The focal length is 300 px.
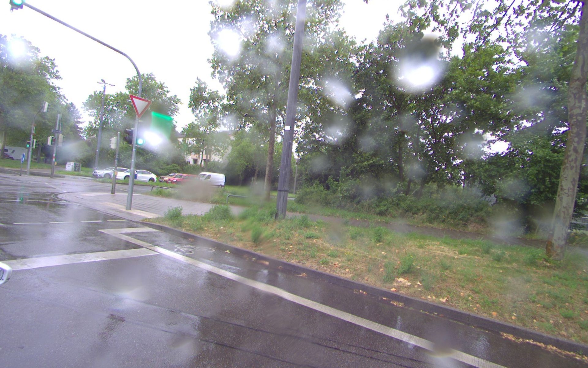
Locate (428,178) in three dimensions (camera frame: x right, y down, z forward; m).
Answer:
(7.65, -0.72, 17.30)

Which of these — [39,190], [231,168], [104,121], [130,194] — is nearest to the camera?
[39,190]

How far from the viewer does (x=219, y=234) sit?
7.90m

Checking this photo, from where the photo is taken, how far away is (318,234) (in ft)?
26.4

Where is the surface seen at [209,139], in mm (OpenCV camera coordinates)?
(-13781, -8212, 48810)

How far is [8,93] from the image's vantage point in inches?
1471

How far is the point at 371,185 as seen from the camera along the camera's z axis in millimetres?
19379

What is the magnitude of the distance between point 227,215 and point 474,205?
10689 mm

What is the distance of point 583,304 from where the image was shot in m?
4.80

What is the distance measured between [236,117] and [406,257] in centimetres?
1389

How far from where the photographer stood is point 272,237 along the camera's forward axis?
24.8 feet

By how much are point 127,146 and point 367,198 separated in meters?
55.6

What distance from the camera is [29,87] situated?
3798 cm

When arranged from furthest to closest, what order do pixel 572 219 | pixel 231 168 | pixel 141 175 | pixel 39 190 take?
pixel 231 168 → pixel 141 175 → pixel 39 190 → pixel 572 219

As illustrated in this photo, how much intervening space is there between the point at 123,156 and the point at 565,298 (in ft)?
211

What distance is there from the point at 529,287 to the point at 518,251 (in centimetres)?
278

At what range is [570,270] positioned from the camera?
6271mm

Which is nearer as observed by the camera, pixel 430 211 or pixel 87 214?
pixel 87 214

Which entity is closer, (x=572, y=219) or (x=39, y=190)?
(x=572, y=219)

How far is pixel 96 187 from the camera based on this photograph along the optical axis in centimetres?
1957

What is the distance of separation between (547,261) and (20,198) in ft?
52.0

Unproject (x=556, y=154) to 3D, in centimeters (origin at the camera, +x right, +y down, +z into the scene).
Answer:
(1165, -164, 1349)

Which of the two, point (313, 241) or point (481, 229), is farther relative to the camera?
point (481, 229)
